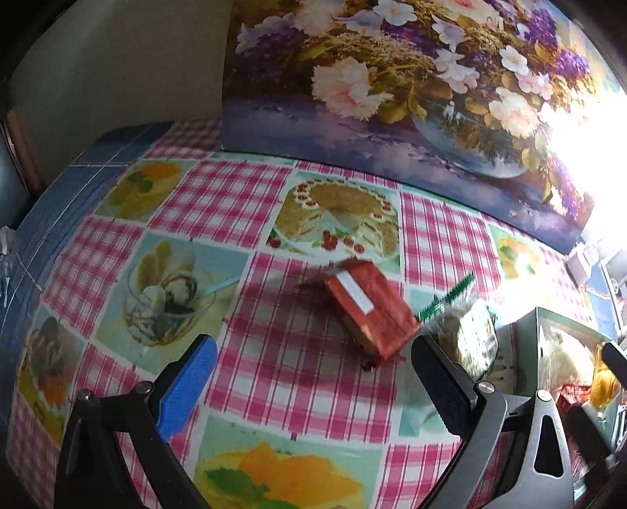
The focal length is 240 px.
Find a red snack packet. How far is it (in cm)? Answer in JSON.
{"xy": [379, 320], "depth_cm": 14.5}
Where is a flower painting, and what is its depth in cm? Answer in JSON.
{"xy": [458, 100], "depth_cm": 18.1}
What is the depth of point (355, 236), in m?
0.213
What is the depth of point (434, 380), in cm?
8.4
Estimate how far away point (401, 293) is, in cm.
18.5
